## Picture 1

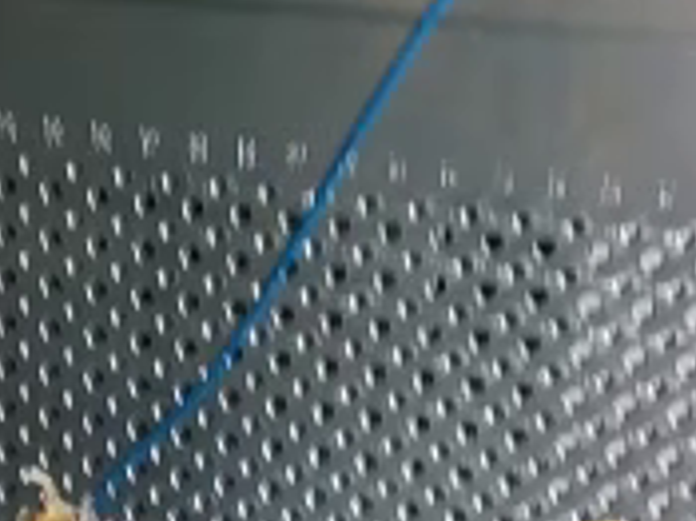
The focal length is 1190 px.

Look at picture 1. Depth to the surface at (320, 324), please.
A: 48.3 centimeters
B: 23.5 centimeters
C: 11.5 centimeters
A: 48.3 centimeters
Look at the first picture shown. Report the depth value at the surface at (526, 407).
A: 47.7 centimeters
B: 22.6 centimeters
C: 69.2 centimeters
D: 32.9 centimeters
A: 47.7 centimeters
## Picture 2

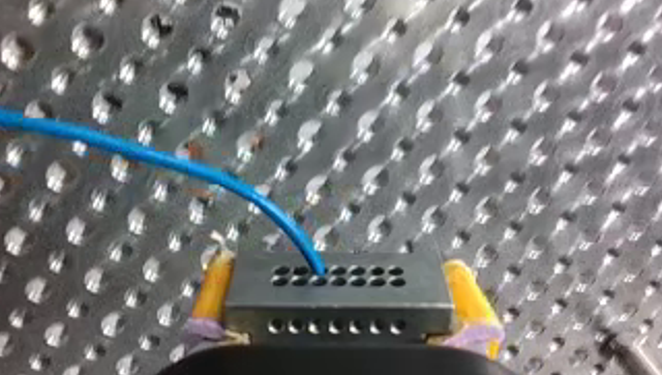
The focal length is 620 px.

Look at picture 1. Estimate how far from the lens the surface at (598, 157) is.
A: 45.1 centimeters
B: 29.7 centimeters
A: 45.1 centimeters
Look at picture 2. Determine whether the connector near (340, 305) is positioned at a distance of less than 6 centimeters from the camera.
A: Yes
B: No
B: No
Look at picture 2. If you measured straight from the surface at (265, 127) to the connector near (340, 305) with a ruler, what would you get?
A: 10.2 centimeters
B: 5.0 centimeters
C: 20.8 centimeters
A: 10.2 centimeters
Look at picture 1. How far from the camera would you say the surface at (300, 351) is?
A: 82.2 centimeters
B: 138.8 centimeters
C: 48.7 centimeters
C: 48.7 centimeters
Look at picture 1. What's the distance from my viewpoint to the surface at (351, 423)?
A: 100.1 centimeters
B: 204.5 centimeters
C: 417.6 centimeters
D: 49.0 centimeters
D: 49.0 centimeters
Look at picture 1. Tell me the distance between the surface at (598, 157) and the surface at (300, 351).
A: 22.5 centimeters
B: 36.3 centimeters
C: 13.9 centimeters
C: 13.9 centimeters
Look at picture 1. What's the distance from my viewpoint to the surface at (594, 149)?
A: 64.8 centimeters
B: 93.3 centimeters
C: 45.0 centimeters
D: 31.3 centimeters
C: 45.0 centimeters
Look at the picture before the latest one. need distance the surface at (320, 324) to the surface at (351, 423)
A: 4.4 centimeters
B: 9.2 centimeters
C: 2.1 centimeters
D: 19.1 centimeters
A: 4.4 centimeters
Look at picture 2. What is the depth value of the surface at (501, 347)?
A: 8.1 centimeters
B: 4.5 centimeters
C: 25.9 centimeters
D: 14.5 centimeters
C: 25.9 centimeters
